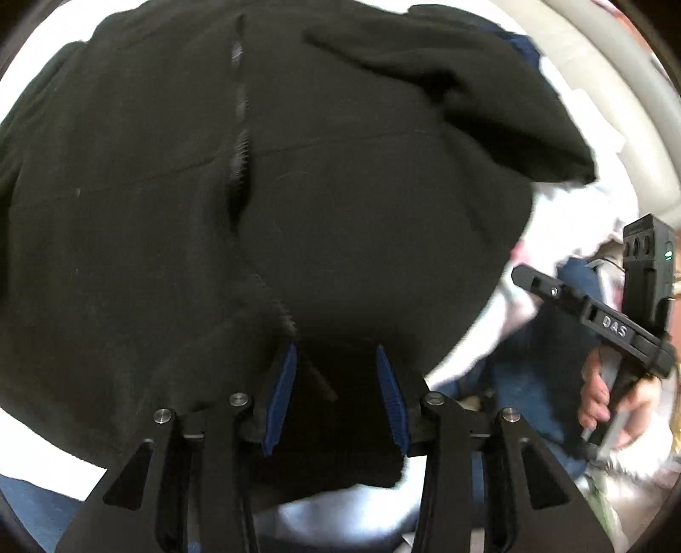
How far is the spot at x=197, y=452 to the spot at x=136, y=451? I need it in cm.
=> approximately 2.1 centimeters
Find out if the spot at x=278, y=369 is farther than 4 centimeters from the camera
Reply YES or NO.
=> YES
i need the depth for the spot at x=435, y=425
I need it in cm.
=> approximately 6.6 centimeters
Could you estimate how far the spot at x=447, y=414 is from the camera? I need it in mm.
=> approximately 66 millimeters
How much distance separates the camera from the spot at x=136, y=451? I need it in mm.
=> approximately 47 millimeters
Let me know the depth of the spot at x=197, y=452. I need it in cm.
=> approximately 6.3 centimeters
